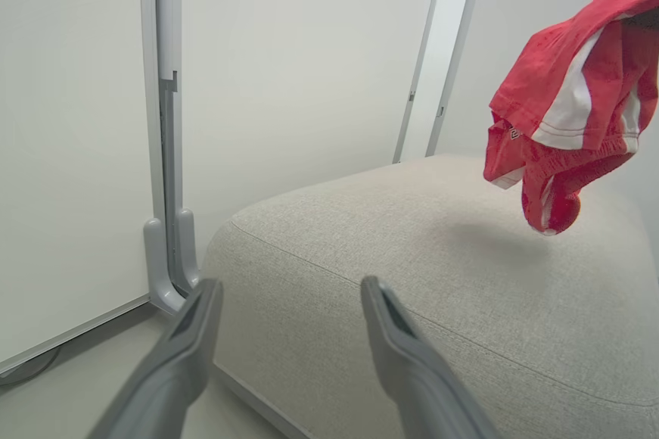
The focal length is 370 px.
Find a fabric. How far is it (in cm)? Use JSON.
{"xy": [573, 103], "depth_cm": 29.3}
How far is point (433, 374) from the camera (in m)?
0.065
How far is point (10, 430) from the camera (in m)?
0.551
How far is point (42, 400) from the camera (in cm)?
60.3
